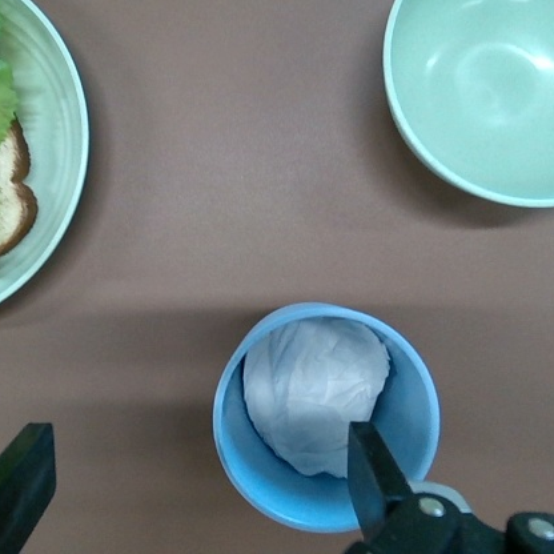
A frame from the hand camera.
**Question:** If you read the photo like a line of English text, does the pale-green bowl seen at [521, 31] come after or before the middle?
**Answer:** after

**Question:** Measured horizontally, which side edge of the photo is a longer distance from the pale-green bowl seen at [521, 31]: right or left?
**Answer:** left

